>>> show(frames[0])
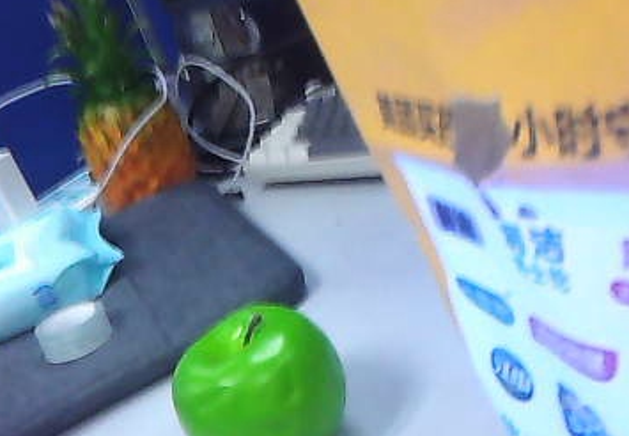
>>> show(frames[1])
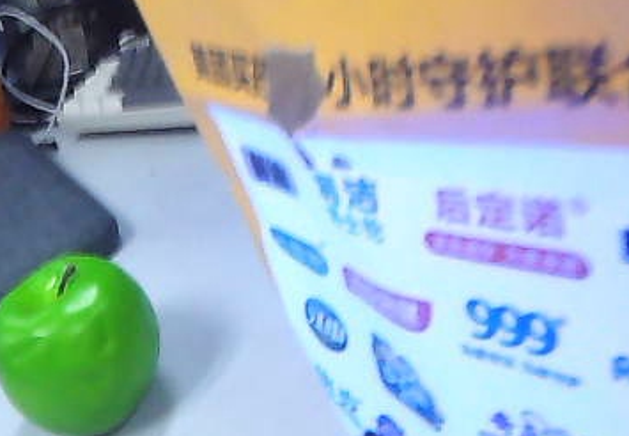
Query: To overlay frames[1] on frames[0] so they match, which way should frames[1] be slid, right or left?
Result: right
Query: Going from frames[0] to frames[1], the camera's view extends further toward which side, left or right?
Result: right
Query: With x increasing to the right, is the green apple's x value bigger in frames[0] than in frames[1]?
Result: yes
